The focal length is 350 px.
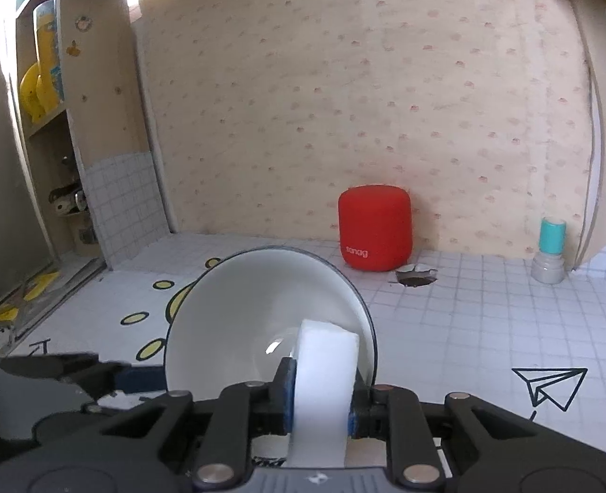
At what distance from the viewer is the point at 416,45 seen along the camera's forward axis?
1.141 ft

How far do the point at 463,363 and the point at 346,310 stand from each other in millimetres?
143

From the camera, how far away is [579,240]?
33.3cm

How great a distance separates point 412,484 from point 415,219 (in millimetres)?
424

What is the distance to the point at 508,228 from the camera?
1.277ft

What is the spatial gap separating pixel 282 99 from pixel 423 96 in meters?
0.189

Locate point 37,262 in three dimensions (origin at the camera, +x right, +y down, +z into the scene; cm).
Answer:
(-57.4, 1.3, 59.1)

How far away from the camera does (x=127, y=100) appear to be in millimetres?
532

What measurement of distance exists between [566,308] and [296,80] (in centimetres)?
42.7

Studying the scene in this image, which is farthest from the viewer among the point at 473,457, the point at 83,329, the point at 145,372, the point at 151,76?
the point at 151,76

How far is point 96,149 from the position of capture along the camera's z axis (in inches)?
19.42

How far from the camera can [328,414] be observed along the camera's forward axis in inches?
3.77

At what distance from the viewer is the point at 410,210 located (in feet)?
1.326

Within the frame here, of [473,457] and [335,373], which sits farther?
[335,373]

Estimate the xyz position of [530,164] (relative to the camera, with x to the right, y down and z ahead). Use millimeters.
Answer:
(267, -107, 343)

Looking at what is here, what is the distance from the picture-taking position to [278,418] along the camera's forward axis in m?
0.092

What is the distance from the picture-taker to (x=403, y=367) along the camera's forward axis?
25.9cm

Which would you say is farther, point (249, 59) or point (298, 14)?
point (249, 59)

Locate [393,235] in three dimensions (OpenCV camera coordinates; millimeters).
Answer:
(104, -13, 395)

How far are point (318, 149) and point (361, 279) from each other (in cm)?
19.1

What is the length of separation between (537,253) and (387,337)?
0.217 metres

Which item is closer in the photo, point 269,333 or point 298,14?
point 269,333

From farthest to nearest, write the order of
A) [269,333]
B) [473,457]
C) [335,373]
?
[269,333], [335,373], [473,457]
